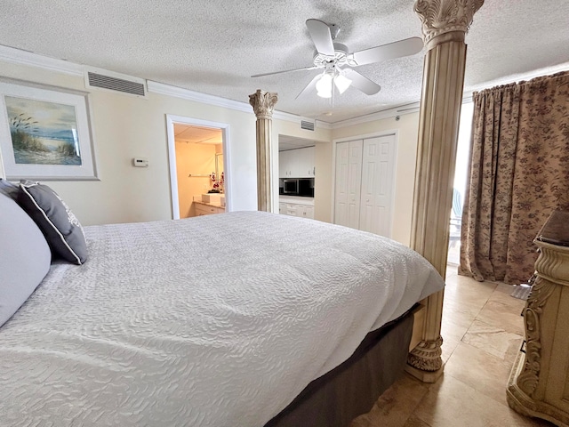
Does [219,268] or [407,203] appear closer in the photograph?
[219,268]

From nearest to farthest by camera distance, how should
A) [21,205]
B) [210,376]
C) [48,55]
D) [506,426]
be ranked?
[210,376], [21,205], [506,426], [48,55]

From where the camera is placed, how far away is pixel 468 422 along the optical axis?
1.20 metres

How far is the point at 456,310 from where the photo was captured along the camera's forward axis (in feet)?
7.19

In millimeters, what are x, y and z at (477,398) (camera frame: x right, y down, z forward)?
(1099, 1054, 1321)

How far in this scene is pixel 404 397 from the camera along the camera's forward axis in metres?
1.33

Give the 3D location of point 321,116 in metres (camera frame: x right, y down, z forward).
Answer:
(0.67, -1.76, 4.21)

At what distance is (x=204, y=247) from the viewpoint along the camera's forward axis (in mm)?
1238

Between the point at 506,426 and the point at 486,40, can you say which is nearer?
the point at 506,426

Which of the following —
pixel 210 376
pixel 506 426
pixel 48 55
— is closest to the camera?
pixel 210 376

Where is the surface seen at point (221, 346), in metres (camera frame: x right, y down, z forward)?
(-0.16, 0.33, 0.58)

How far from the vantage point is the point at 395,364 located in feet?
3.92

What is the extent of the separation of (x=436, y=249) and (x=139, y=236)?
179cm

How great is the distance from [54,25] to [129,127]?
1.03 metres

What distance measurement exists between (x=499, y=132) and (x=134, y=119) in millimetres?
4173

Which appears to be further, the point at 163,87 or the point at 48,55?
the point at 163,87

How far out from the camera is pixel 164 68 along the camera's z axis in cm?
243

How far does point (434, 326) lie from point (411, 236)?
56 centimetres

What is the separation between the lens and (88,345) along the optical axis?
519 mm

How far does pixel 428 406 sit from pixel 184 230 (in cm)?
179

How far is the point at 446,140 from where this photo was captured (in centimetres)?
124

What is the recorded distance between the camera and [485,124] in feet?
8.86

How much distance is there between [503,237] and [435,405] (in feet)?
7.68
